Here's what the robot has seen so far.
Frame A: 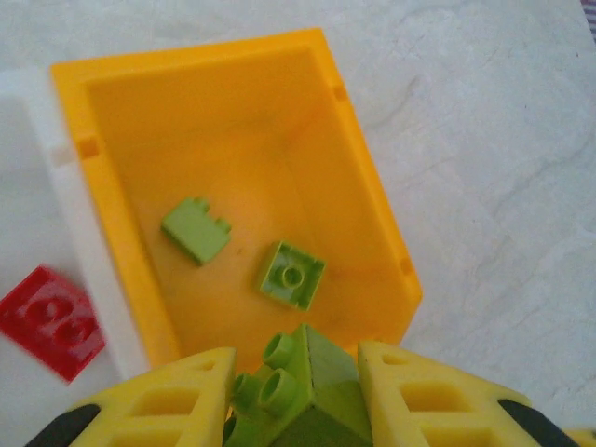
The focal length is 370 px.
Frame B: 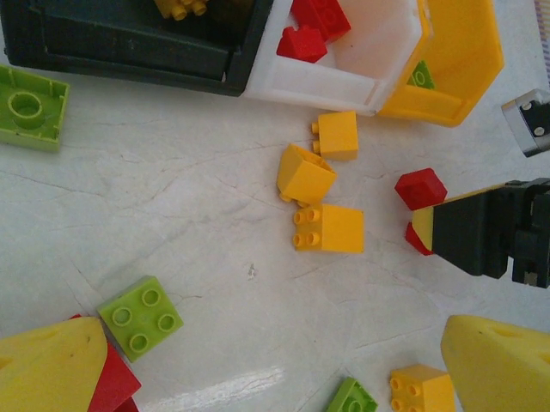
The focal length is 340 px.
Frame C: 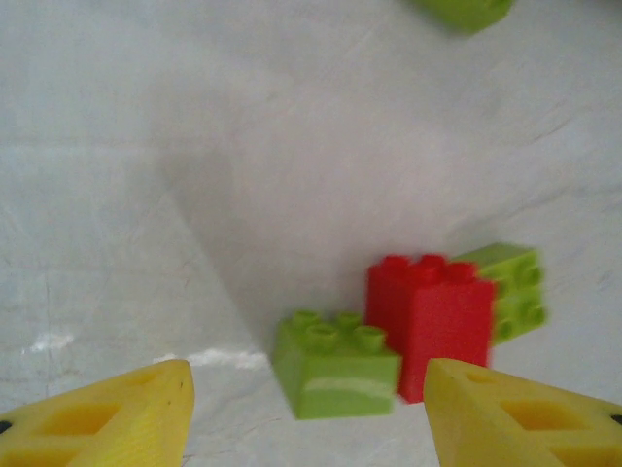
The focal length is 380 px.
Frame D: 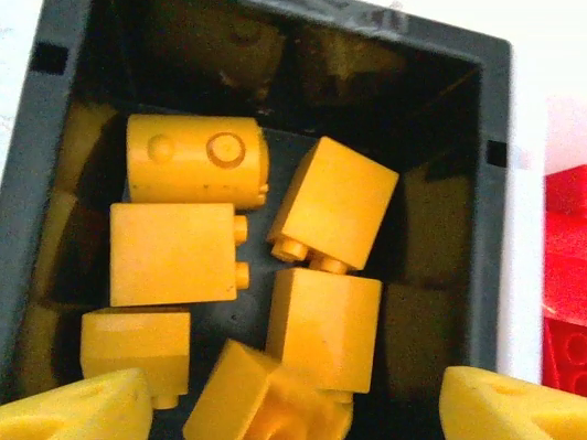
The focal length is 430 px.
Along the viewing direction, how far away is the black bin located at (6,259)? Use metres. 0.093 m
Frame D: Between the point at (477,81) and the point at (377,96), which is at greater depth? the point at (377,96)
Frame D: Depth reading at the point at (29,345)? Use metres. 0.098 m
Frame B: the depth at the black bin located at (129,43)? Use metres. 0.169 m
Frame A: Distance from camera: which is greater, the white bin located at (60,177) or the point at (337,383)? the white bin located at (60,177)
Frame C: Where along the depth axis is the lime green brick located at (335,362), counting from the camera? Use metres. 0.110 m
